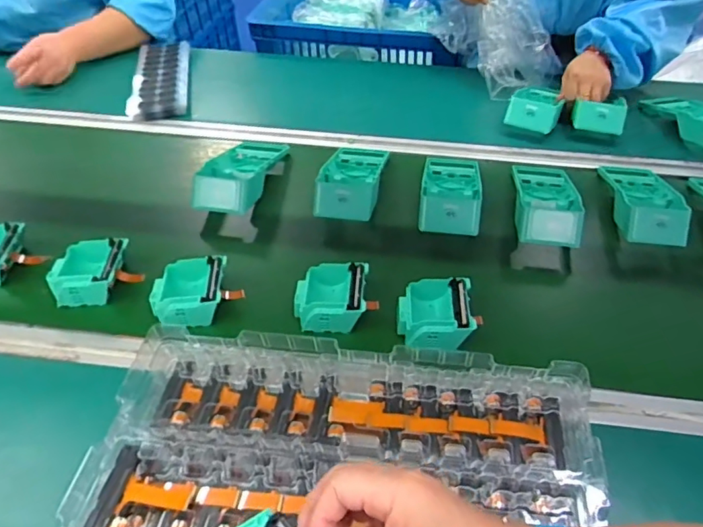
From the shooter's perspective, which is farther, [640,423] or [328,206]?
[328,206]

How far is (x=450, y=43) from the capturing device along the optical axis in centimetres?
106.2

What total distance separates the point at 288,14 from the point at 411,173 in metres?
0.86

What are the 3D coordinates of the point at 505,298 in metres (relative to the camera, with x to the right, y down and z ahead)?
(0.211, 0.048, 0.680)

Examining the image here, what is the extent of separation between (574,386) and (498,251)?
277 mm

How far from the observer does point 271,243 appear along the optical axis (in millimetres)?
709

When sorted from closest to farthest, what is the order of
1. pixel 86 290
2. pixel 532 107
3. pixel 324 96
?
pixel 86 290, pixel 532 107, pixel 324 96

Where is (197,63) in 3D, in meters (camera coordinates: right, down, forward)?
(-0.367, -0.484, 1.273)

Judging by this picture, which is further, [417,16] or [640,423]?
[417,16]

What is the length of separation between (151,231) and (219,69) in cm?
68.1

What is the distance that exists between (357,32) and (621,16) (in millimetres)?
544

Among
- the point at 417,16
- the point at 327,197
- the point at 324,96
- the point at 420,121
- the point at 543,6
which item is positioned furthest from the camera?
the point at 417,16

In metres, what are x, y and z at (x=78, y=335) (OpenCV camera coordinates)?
(-0.303, 0.080, 0.603)

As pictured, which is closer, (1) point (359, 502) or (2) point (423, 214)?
(1) point (359, 502)

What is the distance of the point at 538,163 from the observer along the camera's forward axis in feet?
2.70

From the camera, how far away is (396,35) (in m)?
1.12

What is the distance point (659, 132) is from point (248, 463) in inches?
37.59

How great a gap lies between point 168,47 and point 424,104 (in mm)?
576

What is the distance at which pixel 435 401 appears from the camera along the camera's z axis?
43.7 cm

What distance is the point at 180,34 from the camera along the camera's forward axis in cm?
220.5

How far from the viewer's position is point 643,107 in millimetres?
986

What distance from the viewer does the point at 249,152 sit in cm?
84.2

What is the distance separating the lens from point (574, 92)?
895 millimetres
